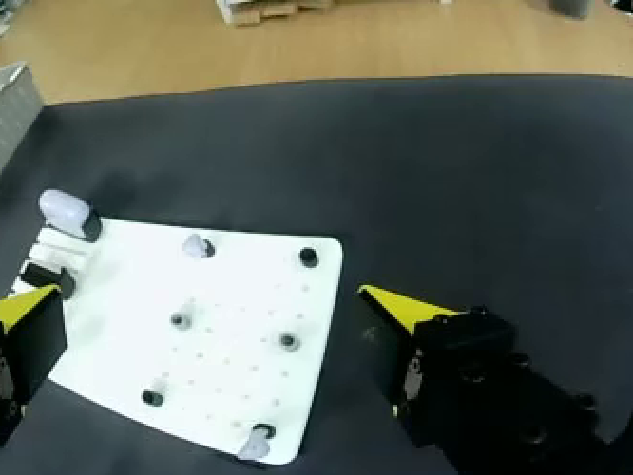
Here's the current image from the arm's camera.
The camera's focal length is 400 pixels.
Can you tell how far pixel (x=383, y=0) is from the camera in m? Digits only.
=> 1.72
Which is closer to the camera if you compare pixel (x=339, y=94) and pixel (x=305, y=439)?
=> pixel (x=305, y=439)
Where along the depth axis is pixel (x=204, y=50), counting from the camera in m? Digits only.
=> 1.79
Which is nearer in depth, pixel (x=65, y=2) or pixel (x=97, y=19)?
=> pixel (x=97, y=19)
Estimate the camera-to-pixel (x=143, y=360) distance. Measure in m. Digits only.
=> 0.27
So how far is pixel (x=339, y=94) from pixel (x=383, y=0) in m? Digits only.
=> 1.71
